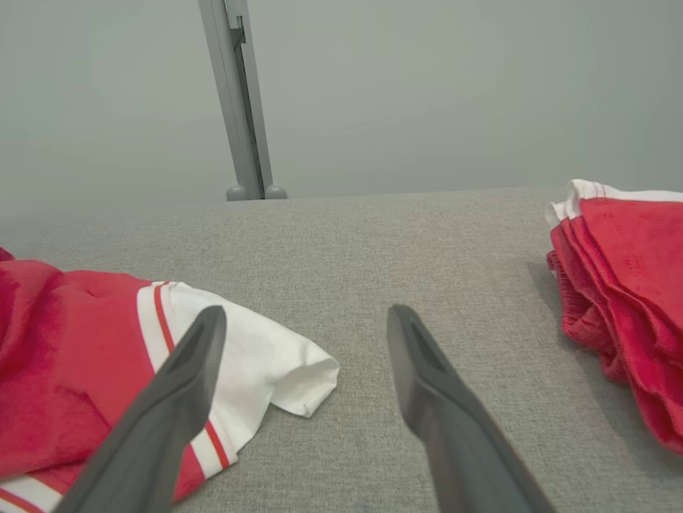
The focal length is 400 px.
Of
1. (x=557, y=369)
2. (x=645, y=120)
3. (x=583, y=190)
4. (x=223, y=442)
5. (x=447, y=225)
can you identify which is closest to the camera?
(x=223, y=442)

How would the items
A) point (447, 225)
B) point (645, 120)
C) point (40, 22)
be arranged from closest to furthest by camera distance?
point (447, 225) → point (40, 22) → point (645, 120)

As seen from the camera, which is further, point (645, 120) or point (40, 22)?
point (645, 120)

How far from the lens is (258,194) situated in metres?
0.768

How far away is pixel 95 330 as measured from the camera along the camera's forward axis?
0.186 m

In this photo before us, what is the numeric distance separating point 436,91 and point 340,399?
56.5 cm

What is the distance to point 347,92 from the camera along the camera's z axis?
64.0 centimetres

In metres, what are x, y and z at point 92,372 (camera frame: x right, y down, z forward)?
(-0.114, 0.053, 0.168)

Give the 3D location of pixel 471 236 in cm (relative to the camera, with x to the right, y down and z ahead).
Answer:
(10.1, -1.6, 32.9)

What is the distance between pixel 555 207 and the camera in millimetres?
258

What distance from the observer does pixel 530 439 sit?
183 millimetres

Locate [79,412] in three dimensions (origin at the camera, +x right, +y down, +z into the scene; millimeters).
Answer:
(-115, 69, 159)

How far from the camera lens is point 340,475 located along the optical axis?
0.550 ft

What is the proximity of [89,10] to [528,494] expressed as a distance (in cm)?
76.5

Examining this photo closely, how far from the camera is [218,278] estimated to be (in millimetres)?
284

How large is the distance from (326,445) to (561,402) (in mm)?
115

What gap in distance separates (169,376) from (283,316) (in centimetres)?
17.2

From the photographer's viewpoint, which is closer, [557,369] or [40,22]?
[557,369]

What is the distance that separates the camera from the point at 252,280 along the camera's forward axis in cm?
28.1

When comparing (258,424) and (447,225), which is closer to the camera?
(258,424)

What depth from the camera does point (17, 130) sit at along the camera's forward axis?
2.172 ft

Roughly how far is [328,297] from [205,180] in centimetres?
55.6

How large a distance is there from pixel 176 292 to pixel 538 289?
22.4cm
